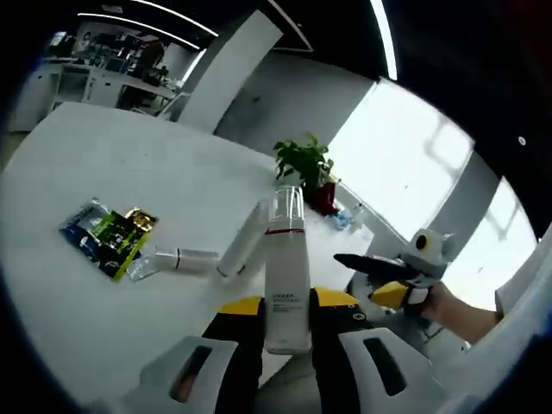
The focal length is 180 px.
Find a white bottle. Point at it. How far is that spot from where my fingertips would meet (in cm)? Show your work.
Where the fingertips would meet: at (276, 277), depth ≈ 12.4 cm
White bottle: at (288, 279), depth ≈ 10.3 cm
Forward = object depth - fingertip depth = 10.3 - 12.4 = -2.1 cm
Right of the fingertips ≈ 0.8 cm
Down from the fingertips ≈ -0.7 cm
Total distance = √(forward² + right² + down²) = √((-2.1)² + 0.8² + (-0.7)²) = 2.4 cm
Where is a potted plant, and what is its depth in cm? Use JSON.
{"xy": [305, 161], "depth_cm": 97.1}
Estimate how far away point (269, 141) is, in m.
2.927
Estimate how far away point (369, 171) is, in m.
2.211
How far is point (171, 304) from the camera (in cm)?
20.6
